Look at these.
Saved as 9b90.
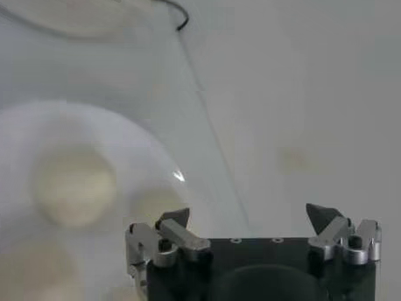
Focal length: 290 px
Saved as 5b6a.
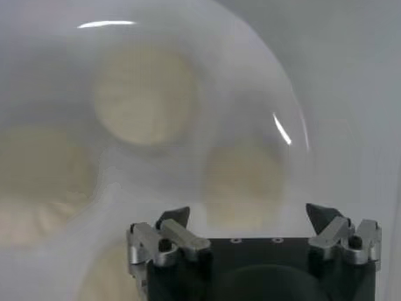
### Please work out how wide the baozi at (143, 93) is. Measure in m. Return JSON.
{"result_m": 0.082}

